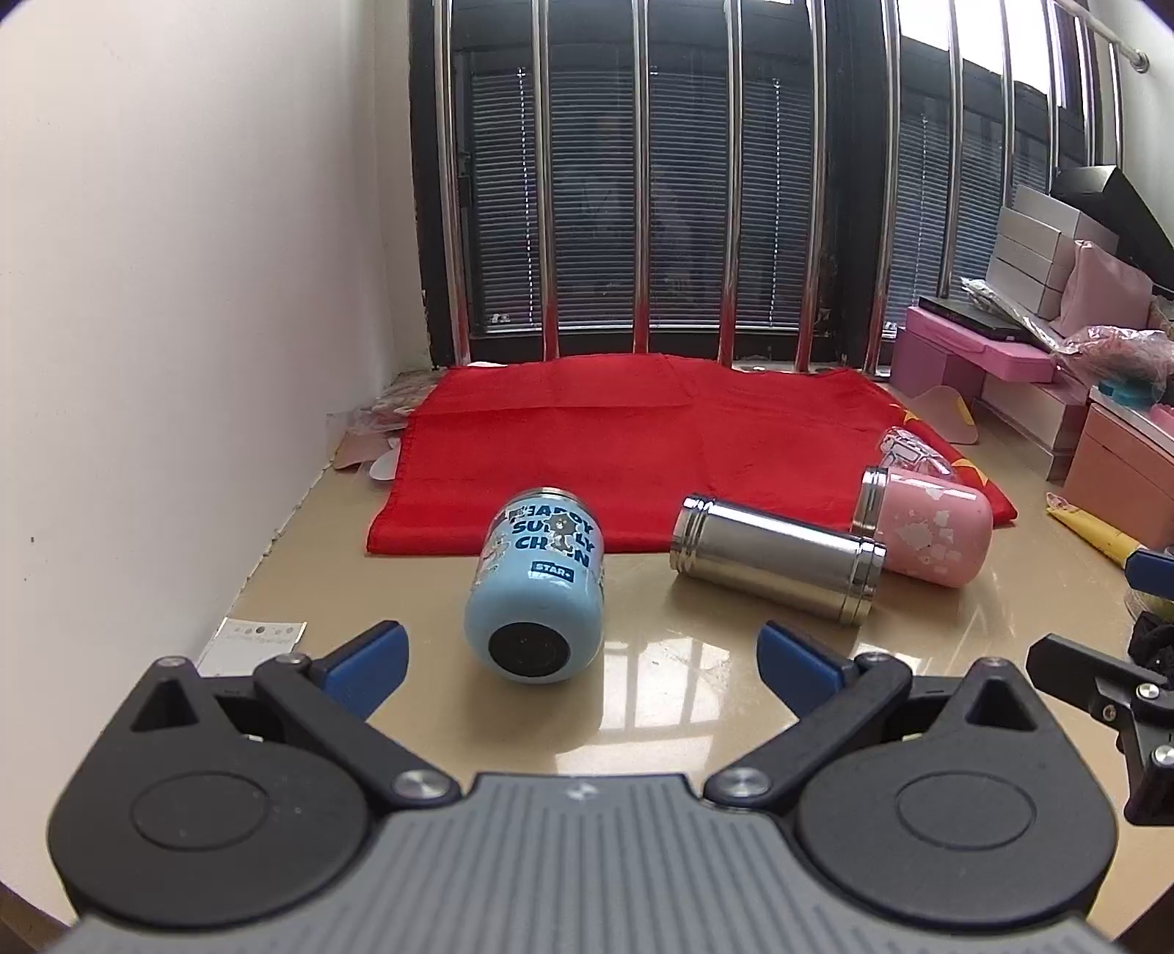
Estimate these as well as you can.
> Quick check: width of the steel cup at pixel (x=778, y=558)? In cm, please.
5.7 cm
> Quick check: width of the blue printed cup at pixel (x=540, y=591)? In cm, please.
7.7 cm
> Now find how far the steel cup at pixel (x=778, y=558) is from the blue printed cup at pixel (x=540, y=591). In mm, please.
170 mm
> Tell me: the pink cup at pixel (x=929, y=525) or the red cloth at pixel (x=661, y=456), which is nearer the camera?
the pink cup
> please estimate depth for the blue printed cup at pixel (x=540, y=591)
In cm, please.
29.3 cm
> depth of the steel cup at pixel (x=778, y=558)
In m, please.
0.359 m
